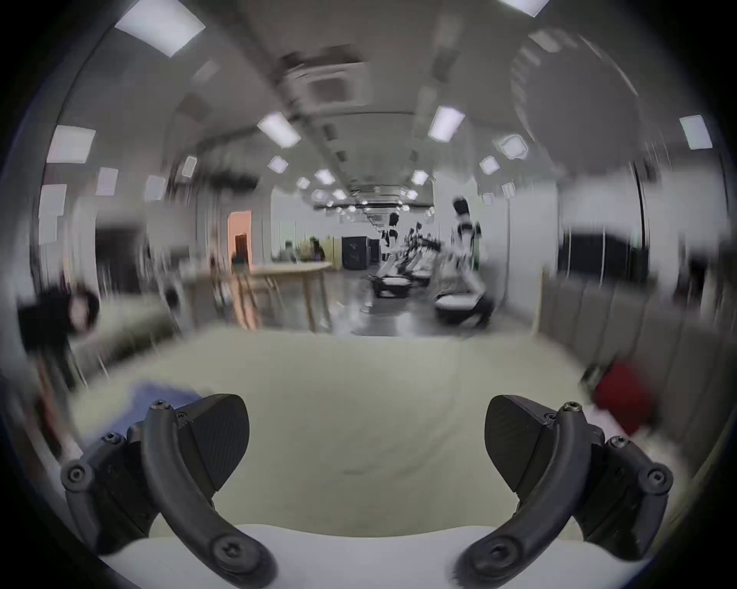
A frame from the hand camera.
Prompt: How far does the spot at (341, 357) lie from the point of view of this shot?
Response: It's about 91.6 centimeters away.

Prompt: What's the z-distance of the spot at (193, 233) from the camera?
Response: 585.4 centimeters or so.

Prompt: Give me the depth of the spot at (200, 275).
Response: 206.5 centimeters or so.

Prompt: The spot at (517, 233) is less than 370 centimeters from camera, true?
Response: Yes

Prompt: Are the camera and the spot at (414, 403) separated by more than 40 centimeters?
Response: Yes

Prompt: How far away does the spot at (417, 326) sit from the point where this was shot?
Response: About 256.8 centimeters from the camera.

